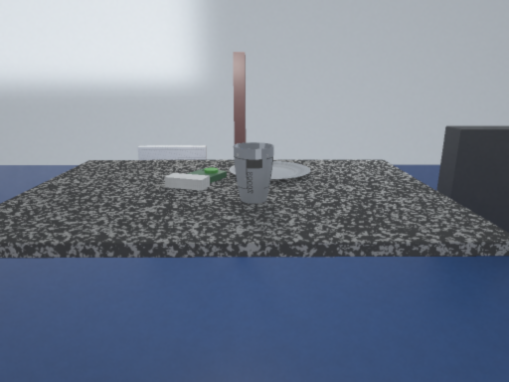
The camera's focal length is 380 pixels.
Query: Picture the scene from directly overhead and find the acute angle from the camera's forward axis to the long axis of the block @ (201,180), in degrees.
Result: 73°
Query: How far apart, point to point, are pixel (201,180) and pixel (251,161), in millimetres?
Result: 197 millimeters
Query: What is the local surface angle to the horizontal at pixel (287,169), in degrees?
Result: 5°
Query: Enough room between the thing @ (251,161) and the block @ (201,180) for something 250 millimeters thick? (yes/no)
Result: No
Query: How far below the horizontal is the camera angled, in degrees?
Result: 16°
